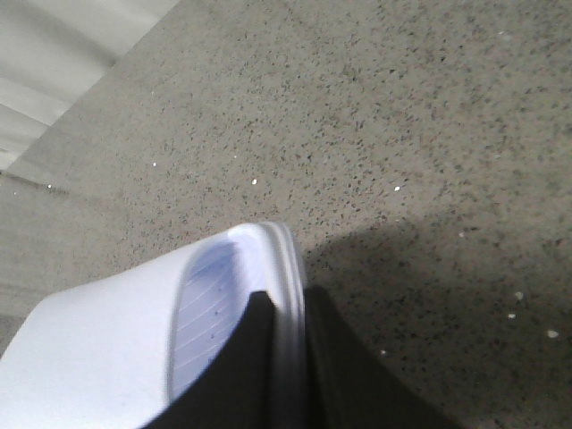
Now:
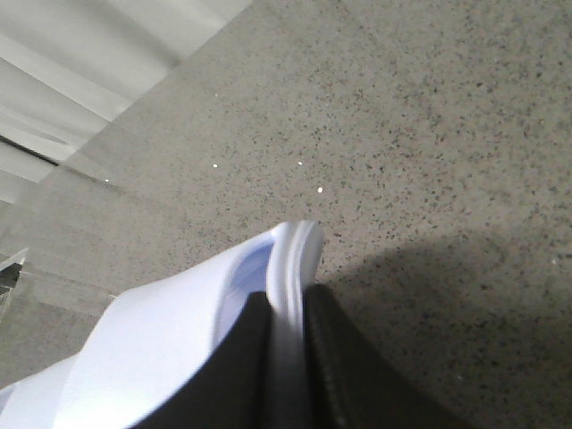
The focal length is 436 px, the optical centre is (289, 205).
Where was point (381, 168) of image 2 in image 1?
[308, 157]
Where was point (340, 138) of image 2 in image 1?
[271, 129]
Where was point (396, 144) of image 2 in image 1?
[321, 132]
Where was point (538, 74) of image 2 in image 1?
[442, 58]
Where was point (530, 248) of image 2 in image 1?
[440, 223]
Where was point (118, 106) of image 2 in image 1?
[55, 109]
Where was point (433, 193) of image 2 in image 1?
[356, 178]
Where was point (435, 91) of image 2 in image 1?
[354, 79]
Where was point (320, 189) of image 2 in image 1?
[254, 181]
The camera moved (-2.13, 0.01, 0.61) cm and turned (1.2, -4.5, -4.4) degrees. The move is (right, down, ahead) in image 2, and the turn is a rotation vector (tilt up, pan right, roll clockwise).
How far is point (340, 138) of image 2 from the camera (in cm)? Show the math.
Same point in image 1: (271, 129)
Lens distortion: small
Corrected for the turn = (271, 129) rotated by (-1.2, 4.5, 4.4) degrees = (311, 139)
Parallax in x = 311 - 340 = -29 px
Pixels from centre = 311 - 289 = 22 px
Depth = (focal length × move right - pixels from centre × move ahead) / parallax = (436 × (-2.13) - 22 × 0.61) / (-29) = (-928.68 - 13.42) / (-29) = -942.1 / (-29) = 32.5 cm
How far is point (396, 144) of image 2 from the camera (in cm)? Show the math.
Same point in image 1: (321, 132)
Lens distortion: small
Corrected for the turn = (321, 132) rotated by (-1.2, 4.5, 4.4) degrees = (361, 145)
Parallax in x = 361 - 396 = -35 px
Pixels from centre = 361 - 289 = 72 px
Depth = (focal length × move right - pixels from centre × move ahead) / parallax = (436 × (-2.13) - 72 × 0.61) / (-35) = (-928.68 - 43.92) / (-35) = -972.6 / (-35) = 27.8 cm
